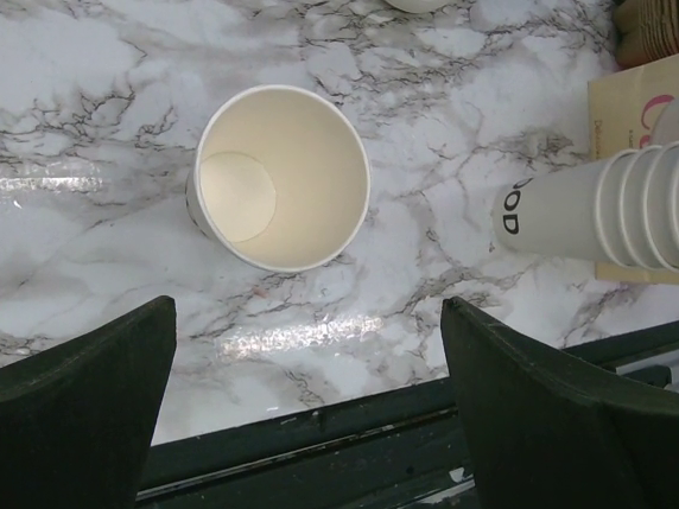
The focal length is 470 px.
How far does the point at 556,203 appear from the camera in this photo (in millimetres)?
358

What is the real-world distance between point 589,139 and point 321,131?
14.55 inches

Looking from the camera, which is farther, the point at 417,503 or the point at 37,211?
the point at 417,503

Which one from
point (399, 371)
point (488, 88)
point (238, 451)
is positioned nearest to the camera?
point (238, 451)

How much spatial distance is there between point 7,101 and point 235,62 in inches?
5.46

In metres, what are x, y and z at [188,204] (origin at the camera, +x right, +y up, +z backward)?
(-0.099, 0.032, -0.300)

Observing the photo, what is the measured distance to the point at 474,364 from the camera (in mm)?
119

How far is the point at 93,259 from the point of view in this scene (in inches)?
10.93

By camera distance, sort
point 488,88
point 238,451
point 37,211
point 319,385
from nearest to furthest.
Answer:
1. point 37,211
2. point 238,451
3. point 319,385
4. point 488,88

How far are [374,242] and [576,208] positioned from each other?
0.490 feet

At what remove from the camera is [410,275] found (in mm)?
386

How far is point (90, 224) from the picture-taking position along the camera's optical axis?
0.277m

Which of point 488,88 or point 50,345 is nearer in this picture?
point 50,345

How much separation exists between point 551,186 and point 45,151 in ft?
1.164

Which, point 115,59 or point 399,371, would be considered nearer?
point 115,59

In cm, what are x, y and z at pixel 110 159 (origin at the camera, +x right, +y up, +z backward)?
(-14.1, 5.8, -28.1)

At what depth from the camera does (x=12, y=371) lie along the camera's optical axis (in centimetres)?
8.6

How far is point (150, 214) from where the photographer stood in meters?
0.292

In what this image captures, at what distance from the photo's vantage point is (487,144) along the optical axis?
1.385 ft

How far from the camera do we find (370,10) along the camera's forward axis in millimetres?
363

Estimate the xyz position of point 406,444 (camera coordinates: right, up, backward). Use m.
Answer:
(0.056, -0.159, -0.390)

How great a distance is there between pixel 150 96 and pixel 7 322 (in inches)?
6.23

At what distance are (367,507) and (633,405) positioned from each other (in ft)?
1.171
